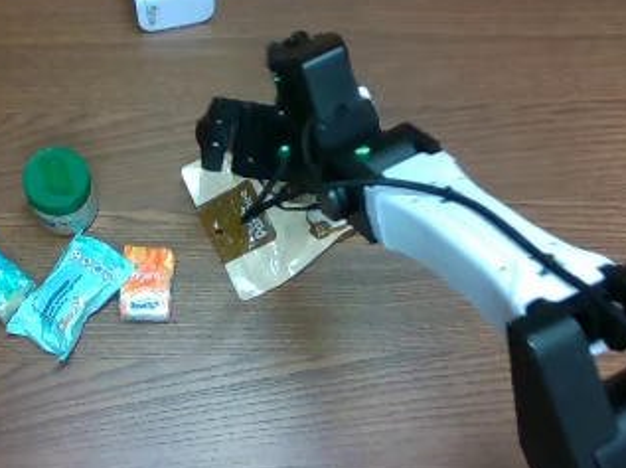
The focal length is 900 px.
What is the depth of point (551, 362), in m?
0.457
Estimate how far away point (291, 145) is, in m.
0.757
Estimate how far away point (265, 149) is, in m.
0.800
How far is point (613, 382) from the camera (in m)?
0.504
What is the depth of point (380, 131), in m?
0.699
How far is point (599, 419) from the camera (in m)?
0.464
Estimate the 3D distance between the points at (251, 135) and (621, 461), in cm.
42.4
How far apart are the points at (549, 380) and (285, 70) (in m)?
0.329
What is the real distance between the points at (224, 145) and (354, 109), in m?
0.157
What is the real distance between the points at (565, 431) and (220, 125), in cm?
43.1
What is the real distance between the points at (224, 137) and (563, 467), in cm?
42.6
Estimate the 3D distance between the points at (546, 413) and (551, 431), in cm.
1.1
